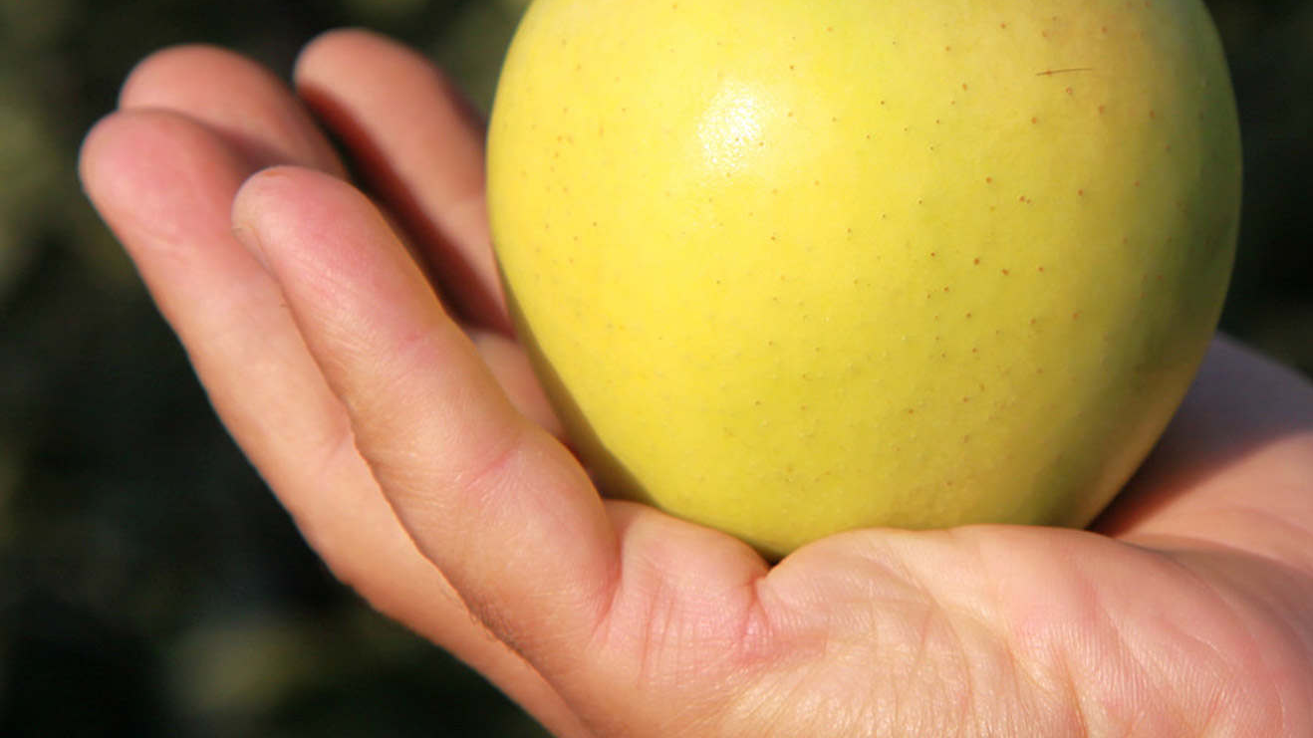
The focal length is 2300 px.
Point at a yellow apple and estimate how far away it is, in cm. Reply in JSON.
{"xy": [866, 201], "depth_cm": 22.3}
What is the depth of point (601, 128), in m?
0.231
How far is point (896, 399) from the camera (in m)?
0.229
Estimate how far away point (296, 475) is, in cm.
25.4
